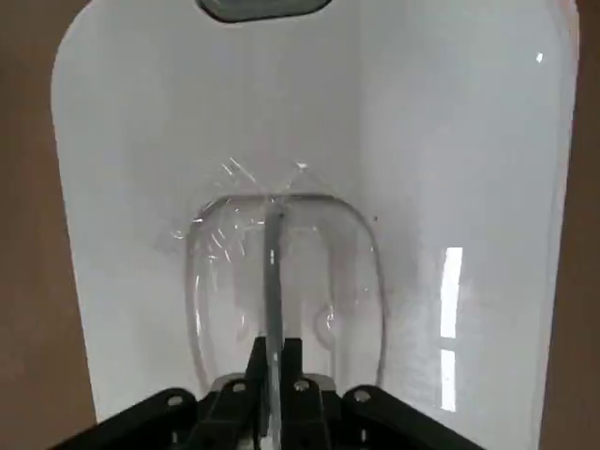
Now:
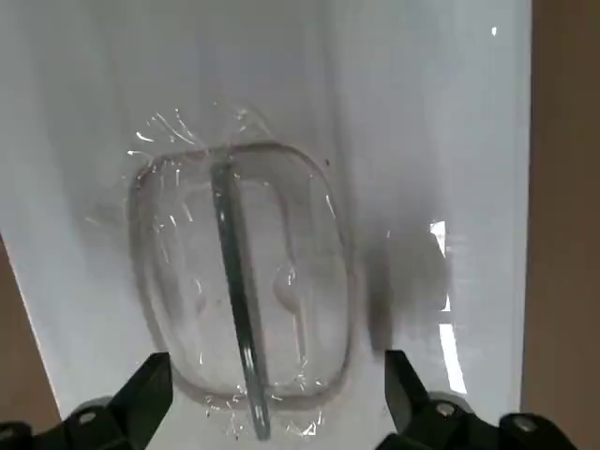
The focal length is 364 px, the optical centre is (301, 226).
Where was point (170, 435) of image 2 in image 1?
hidden
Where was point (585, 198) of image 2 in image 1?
out of view
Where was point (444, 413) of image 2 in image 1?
on the gripper
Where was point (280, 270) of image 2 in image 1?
[321, 309]
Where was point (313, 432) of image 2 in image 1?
hidden
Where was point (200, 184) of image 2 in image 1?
[255, 225]
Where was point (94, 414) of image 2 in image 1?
on the gripper
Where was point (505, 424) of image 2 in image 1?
on the gripper
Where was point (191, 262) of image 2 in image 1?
[238, 294]
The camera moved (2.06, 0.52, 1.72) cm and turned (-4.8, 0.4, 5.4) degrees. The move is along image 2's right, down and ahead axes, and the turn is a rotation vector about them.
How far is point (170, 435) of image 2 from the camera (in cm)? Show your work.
Same point in image 1: hidden, so can't triangulate
Estimated depth: about 19.6 cm
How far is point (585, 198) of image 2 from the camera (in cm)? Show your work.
Same point in image 1: out of view, so can't triangulate
Estimated depth: about 13.8 cm
